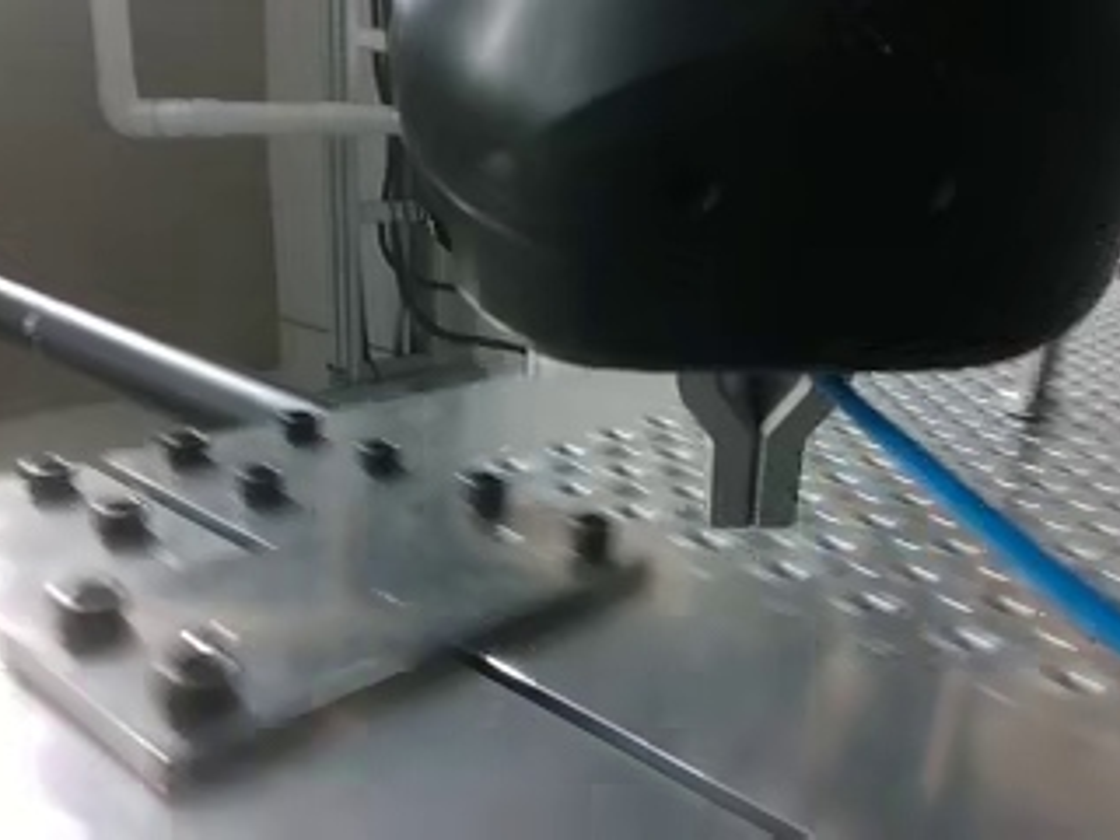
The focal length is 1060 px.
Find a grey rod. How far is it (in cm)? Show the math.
Position in the image: (159, 376)
Opposite edges: (99, 381), (121, 326)
Span in the image = √((121 − 99)² + (381 − 326)²) = 59 px
Real span ≈ 2.5 cm
Depth = focal length × real span / span in the image = 1060 × 2.5 / 59 = 44.9 cm
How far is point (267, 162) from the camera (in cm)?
249.8
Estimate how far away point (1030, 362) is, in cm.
34.8
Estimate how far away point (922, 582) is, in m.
0.219
